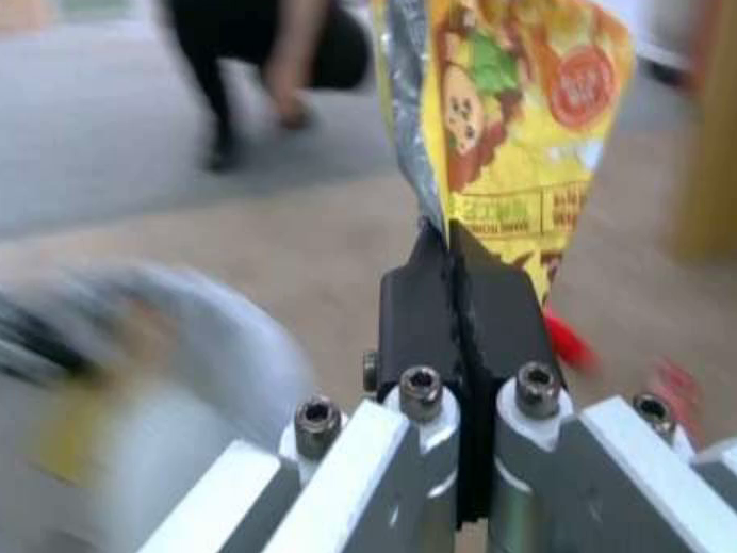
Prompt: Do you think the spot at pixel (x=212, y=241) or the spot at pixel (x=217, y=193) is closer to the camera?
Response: The spot at pixel (x=212, y=241)

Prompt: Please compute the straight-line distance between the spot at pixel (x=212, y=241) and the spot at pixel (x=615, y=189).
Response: 98.1 cm

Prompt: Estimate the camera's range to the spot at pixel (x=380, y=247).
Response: 111.7 cm

